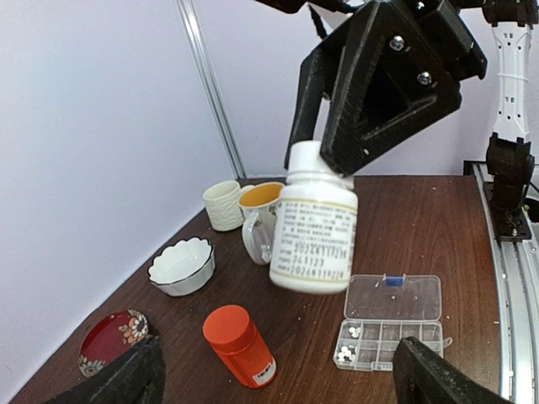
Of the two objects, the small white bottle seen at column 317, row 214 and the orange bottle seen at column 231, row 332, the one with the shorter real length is the small white bottle.
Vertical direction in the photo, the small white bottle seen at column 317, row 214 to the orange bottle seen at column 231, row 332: down.
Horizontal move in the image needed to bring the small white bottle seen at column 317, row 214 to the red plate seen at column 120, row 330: left.
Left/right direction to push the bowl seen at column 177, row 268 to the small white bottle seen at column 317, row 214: right.
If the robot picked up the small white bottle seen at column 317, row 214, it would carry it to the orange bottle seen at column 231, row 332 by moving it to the left in the frame.
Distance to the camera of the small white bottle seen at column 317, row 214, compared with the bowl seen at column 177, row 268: closer.
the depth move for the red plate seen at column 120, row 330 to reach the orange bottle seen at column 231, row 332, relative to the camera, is closer
